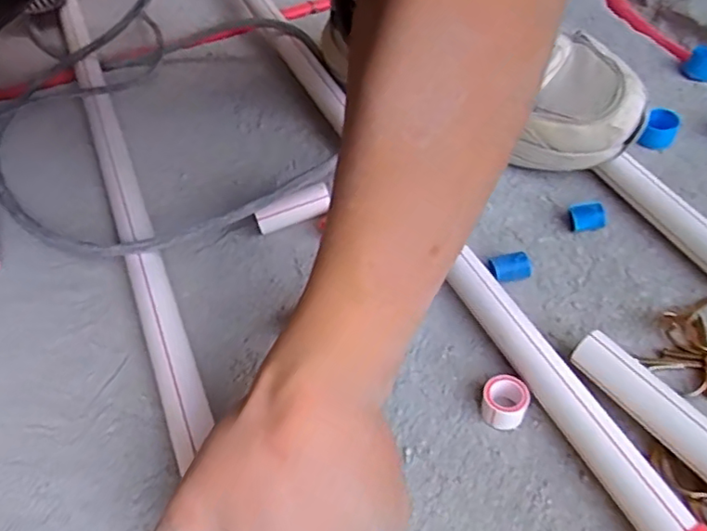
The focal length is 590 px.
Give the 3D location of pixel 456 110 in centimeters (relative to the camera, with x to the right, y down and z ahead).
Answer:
(3.8, -5.7, 21.6)

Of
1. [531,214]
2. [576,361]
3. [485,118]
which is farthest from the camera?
[531,214]

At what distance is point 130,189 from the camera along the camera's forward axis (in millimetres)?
473

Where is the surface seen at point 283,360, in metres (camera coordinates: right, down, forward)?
(-0.030, 0.040, 0.250)

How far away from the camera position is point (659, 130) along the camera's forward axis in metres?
0.460

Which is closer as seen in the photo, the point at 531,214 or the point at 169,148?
the point at 531,214

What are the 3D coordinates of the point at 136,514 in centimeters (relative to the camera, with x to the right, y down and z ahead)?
(-12.2, 14.0, 33.1)

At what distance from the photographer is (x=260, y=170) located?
51.1cm

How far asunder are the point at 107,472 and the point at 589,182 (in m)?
0.389

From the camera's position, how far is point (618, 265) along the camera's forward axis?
406 mm

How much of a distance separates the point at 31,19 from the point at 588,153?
62.9cm

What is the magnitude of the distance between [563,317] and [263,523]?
23.9 cm

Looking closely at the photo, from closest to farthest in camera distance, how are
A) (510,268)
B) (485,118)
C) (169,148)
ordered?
(485,118), (510,268), (169,148)

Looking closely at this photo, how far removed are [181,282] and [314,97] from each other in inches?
8.33

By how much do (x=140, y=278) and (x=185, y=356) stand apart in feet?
0.259

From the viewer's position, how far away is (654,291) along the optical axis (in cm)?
39.0

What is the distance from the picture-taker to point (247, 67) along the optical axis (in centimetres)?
61.6

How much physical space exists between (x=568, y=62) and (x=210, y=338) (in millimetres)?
326

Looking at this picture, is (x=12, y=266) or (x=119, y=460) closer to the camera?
(x=119, y=460)

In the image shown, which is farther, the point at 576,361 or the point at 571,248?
the point at 571,248

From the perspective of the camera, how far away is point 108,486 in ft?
1.129

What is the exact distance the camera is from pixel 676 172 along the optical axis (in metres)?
0.458

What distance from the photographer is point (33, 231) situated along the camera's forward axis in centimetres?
47.7
